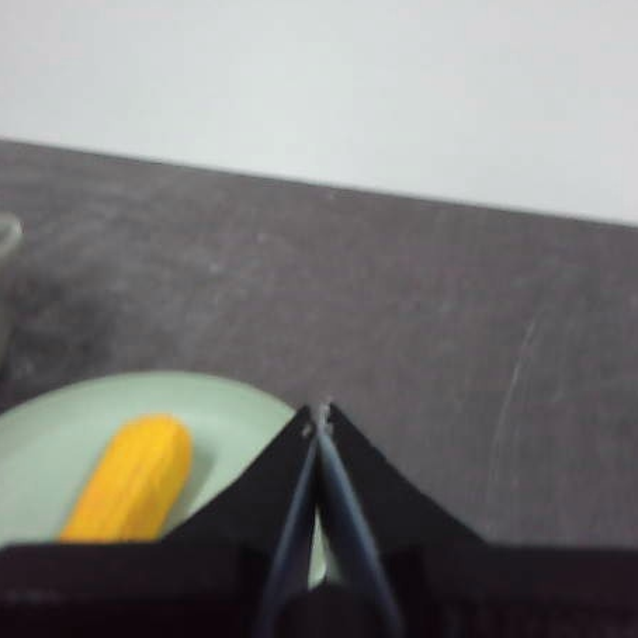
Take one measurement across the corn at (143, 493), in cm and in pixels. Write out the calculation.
True size ≈ 4.2 cm
Endpoints: (96, 467), (171, 508)
Size in pixels = sqrt((171 - 96)^2 + (508 - 467)^2) = 85 px
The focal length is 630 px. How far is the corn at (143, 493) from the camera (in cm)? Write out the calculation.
Depth = focal length * true size / size in pixels = 630 * 4.2 / 85 = 31.1 cm
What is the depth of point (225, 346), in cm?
47.2
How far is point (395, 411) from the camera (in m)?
0.417
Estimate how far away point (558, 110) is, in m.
0.711
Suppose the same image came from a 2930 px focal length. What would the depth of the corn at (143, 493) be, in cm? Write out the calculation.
Depth = focal length * true size / size in pixels = 2930 * 4.2 / 85 = 144.8 cm
